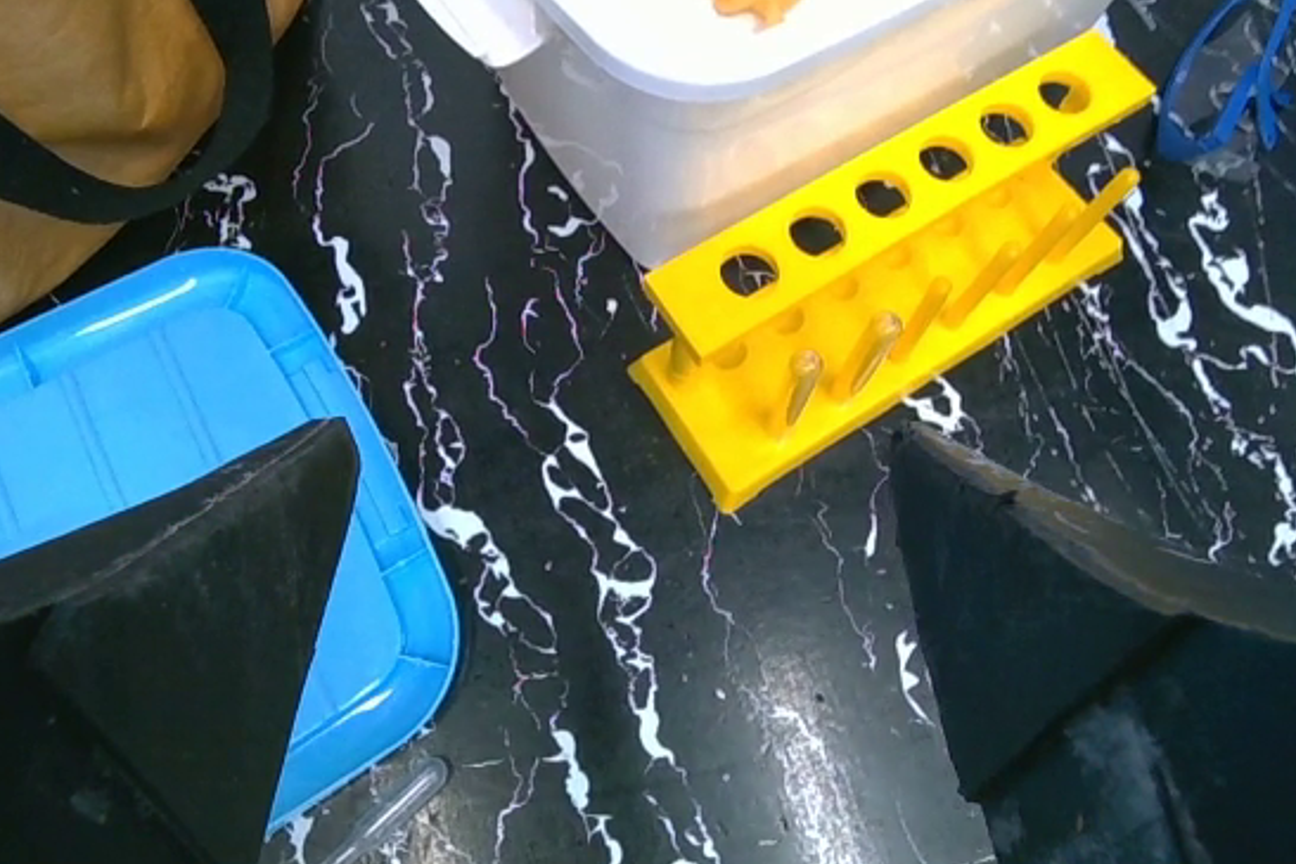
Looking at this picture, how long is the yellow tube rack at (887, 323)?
24.4 cm.
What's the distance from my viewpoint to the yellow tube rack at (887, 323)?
33.5 cm.
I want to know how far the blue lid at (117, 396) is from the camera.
40.3 cm.
